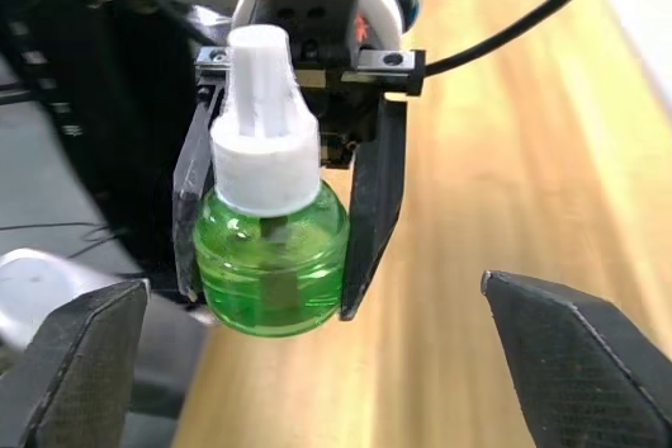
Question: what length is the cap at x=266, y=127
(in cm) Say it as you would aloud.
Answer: four centimetres

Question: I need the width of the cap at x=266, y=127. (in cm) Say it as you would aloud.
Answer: two centimetres

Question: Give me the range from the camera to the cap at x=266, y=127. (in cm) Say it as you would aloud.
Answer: ten centimetres

